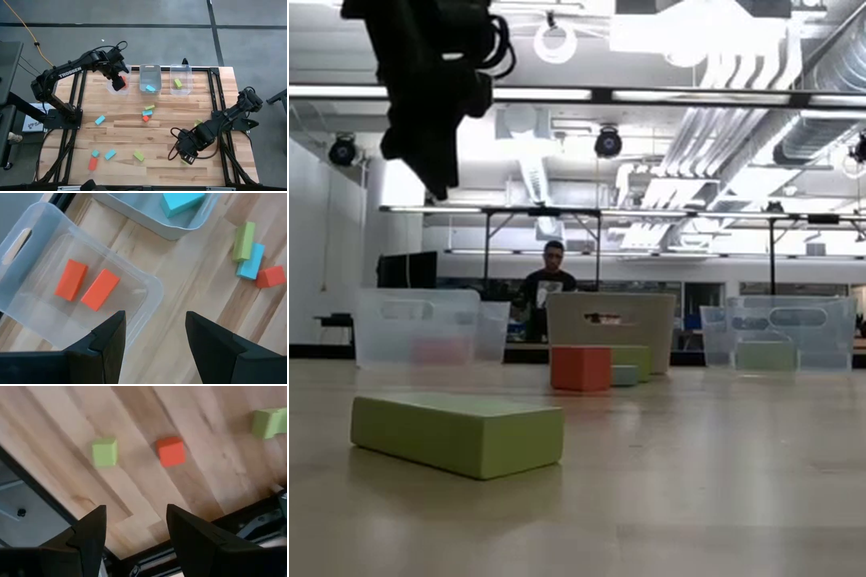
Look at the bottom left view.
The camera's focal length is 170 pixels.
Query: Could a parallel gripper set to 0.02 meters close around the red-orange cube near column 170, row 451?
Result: no
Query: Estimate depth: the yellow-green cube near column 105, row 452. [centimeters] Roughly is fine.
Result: Its depth is about 22 centimeters.
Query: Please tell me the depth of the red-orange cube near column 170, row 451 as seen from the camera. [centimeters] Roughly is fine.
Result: I'd say 22 centimeters.
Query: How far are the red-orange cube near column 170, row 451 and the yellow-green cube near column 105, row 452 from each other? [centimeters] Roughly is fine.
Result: My estimate is 8 centimeters.
